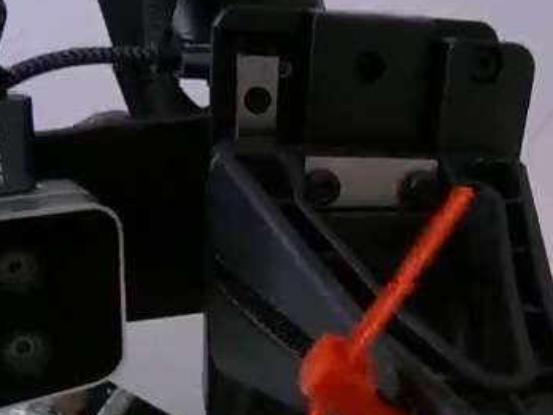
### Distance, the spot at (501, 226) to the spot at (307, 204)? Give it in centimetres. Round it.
Roughly 4cm.

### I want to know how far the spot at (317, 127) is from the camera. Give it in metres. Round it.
Around 0.13m.

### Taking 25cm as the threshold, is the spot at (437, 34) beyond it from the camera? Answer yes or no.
no

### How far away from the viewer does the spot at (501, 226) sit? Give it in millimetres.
112mm, roughly.

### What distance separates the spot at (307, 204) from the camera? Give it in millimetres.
Close to 111mm.

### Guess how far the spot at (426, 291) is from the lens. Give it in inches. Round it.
Depth: 5in.

